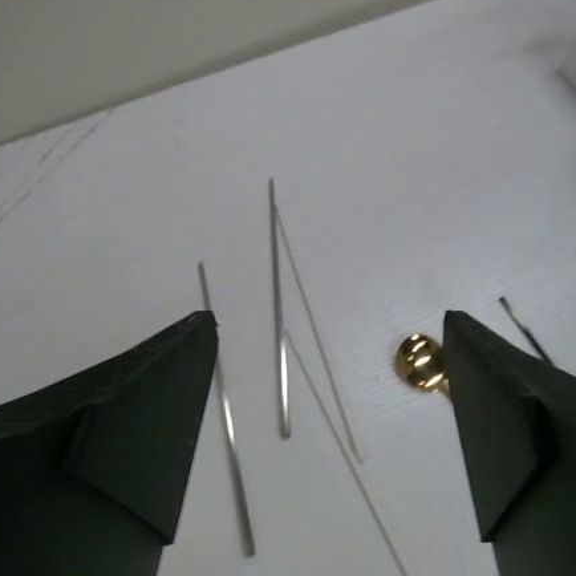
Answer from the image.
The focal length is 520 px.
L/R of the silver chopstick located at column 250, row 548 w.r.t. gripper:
Left
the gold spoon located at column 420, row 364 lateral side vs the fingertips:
Right
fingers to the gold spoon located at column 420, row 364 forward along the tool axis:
11.8 cm
